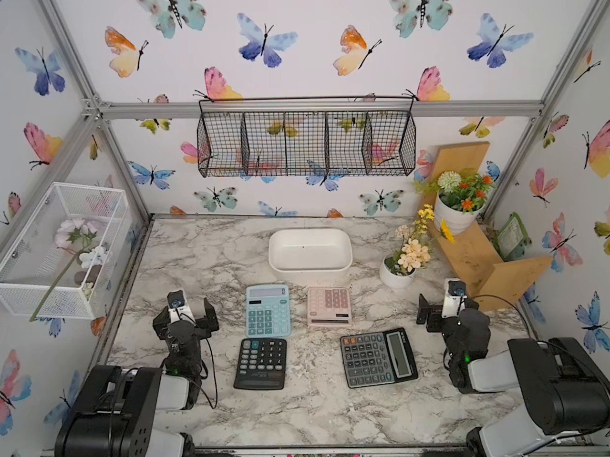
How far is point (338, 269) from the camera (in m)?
1.02
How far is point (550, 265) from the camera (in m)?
0.96
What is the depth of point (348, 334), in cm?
96.2
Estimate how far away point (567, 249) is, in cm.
90.1
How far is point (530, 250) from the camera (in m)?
1.07
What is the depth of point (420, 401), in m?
0.85
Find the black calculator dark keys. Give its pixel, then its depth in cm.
(260, 363), 88.1 cm
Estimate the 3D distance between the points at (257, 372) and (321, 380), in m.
0.16
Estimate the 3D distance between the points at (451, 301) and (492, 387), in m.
0.22
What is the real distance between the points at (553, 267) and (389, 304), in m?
0.44
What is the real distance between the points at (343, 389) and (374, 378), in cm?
8.0
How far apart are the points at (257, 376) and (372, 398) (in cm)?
27.8
